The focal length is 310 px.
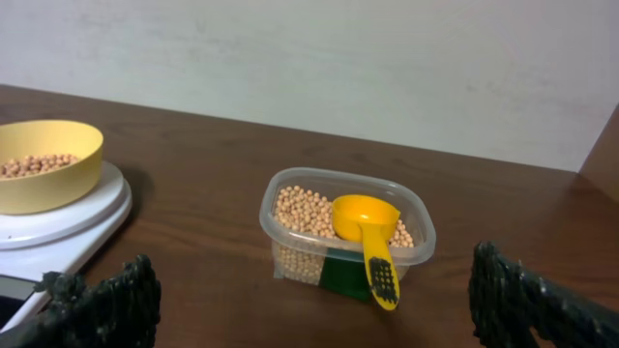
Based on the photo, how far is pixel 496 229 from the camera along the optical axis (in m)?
0.429

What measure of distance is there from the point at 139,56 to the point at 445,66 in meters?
0.551

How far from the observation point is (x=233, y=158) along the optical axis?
488 millimetres

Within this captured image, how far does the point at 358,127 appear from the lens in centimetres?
62.0

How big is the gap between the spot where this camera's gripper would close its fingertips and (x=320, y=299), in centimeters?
21.1

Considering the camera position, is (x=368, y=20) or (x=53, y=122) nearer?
(x=53, y=122)

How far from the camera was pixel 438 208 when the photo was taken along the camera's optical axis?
453 millimetres

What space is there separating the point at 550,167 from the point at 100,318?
0.803m

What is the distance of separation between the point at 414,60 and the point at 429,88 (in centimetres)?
6.1

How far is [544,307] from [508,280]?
1.1 cm

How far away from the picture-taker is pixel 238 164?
1.549 feet

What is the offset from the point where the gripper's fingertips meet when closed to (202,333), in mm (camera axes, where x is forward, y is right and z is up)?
(151, -82, -93)

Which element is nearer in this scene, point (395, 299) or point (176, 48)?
point (395, 299)

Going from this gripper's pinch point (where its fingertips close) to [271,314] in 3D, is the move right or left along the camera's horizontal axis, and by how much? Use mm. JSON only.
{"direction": "left", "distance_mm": 30}

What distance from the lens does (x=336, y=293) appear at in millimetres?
298

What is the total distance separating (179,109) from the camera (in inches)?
24.14

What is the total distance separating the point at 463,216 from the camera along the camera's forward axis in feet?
1.461

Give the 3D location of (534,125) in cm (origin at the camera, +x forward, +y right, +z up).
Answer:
(60.6, 44.4, 9.2)

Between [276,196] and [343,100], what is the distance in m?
0.345

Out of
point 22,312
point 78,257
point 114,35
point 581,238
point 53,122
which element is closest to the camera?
point 22,312

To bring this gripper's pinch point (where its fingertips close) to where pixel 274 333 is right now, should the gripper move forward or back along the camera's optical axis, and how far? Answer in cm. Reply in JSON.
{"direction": "forward", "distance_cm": 16.0}

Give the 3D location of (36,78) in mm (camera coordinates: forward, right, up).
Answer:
(594, -516, 179)

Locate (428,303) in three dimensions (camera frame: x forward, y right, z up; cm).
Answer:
(30.1, 11.8, -12.6)

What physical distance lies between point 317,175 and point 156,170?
23.7 cm

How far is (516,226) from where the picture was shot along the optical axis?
0.444 metres

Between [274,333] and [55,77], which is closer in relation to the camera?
[274,333]

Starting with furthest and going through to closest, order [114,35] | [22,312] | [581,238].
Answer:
1. [114,35]
2. [581,238]
3. [22,312]
